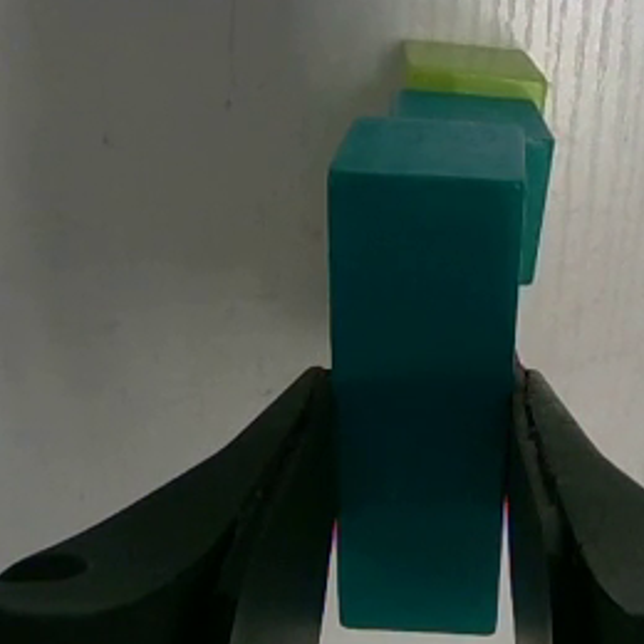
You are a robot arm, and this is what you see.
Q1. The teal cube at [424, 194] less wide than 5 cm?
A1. yes

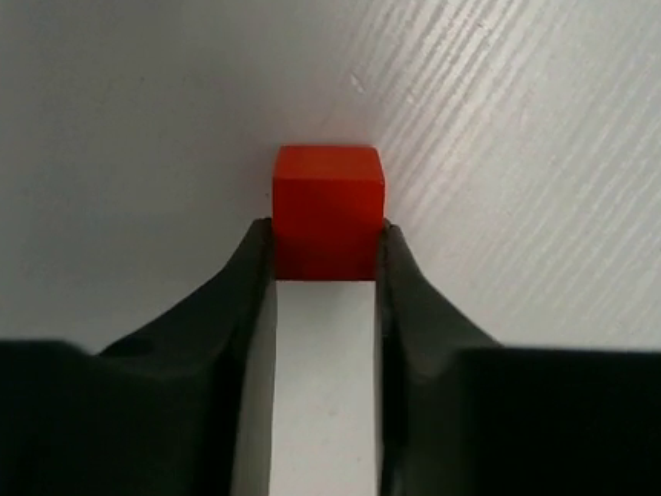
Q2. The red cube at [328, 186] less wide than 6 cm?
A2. yes

